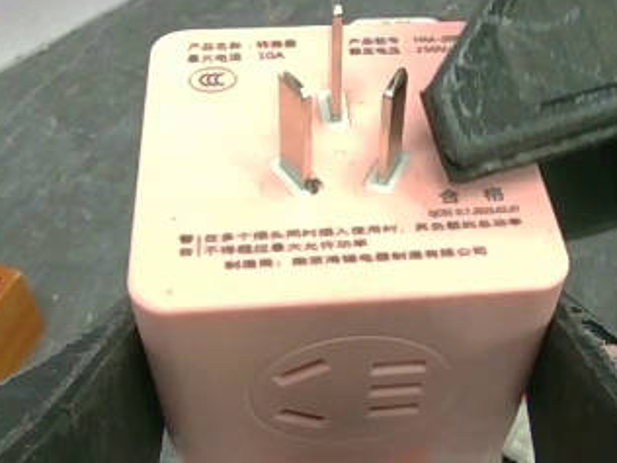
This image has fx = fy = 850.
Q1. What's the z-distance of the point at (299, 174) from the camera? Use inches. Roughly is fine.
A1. Approx. 5 in

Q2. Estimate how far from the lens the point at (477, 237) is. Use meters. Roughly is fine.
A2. Approx. 0.11 m

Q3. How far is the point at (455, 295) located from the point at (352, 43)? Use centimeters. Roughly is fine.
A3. Approx. 5 cm

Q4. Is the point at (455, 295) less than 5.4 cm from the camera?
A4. No

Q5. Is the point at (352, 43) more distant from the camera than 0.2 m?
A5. No

